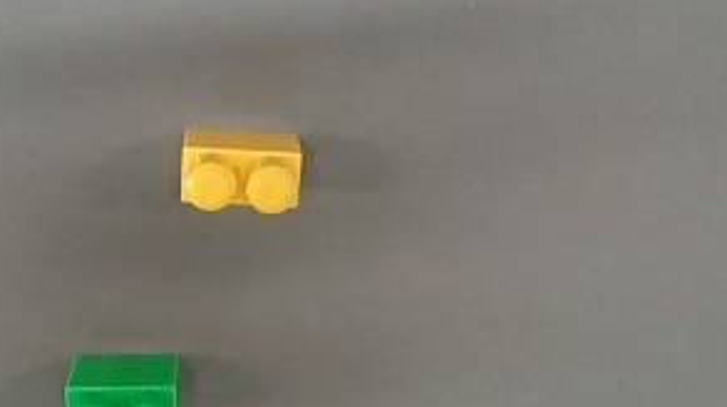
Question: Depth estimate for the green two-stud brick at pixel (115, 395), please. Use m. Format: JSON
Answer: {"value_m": 0.546}

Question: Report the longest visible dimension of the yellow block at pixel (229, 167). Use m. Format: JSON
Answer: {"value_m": 0.062}

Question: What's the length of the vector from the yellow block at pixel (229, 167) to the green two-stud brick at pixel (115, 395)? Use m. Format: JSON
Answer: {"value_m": 0.154}

